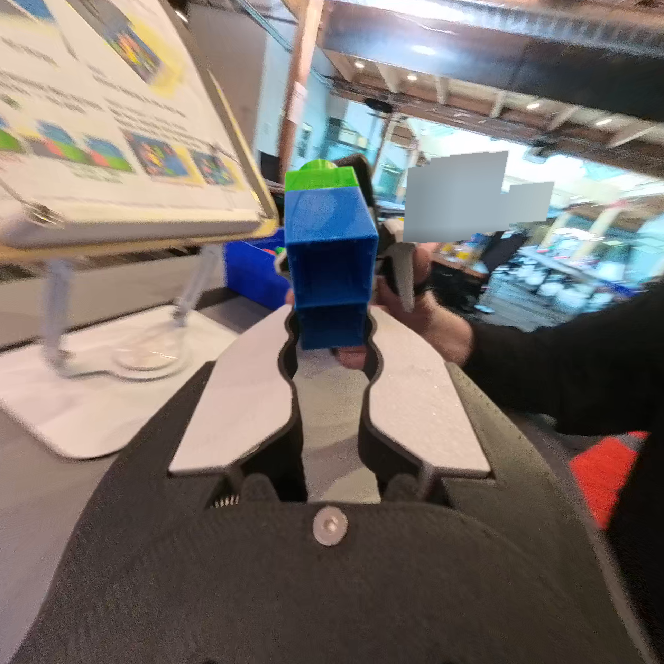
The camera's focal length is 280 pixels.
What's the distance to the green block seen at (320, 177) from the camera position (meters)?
Its depth is about 0.119 meters.
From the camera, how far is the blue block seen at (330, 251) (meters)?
I'd say 0.111 meters.
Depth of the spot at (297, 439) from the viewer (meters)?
That's 0.075 meters.
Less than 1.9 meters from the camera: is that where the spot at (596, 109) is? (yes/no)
no
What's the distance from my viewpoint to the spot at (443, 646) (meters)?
0.037 meters or so.
